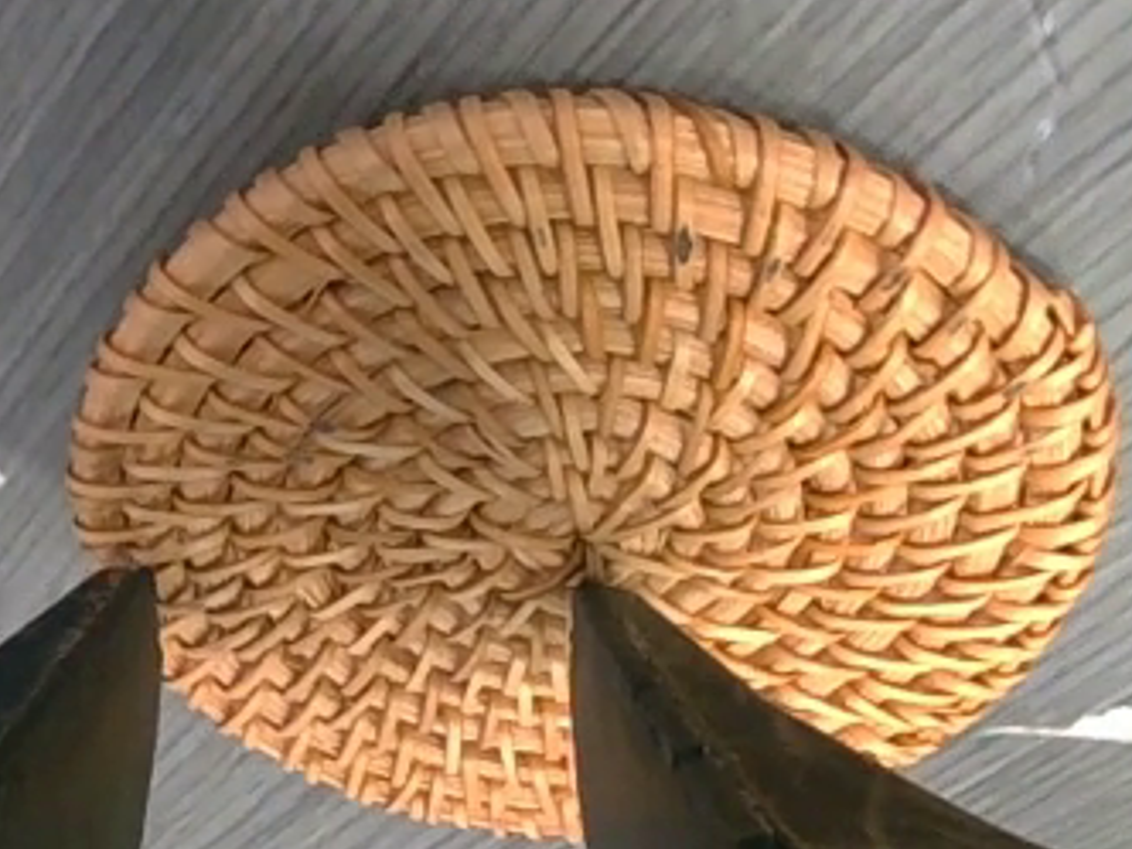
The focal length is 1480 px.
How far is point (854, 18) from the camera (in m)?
0.114
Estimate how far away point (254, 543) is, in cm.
14.5
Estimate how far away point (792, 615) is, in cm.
14.4
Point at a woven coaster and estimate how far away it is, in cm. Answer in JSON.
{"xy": [581, 332], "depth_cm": 12.7}
